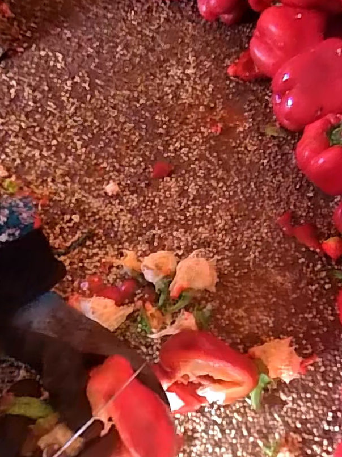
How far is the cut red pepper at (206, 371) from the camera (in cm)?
38.9
